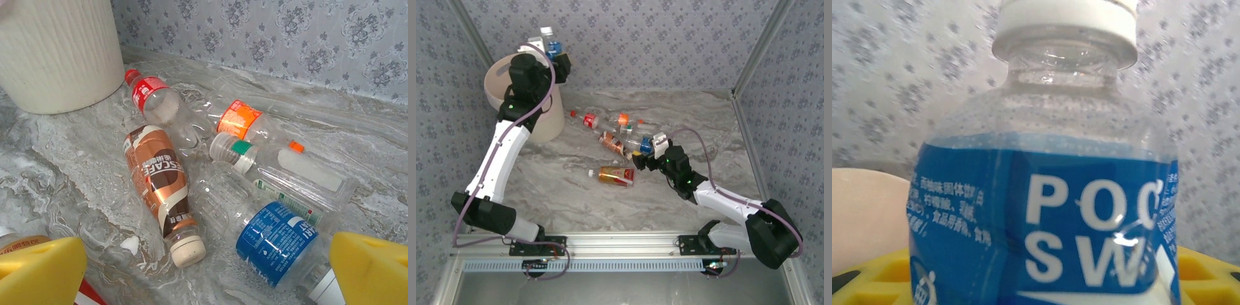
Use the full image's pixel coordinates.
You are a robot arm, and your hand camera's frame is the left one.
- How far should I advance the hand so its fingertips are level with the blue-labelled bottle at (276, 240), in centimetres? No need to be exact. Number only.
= 8
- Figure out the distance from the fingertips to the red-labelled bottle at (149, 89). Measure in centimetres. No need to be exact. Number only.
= 32
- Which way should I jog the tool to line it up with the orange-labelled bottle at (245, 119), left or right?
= right
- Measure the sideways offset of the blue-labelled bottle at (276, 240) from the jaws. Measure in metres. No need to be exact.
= right: 0.06
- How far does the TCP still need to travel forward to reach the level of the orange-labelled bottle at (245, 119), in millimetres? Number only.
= 245
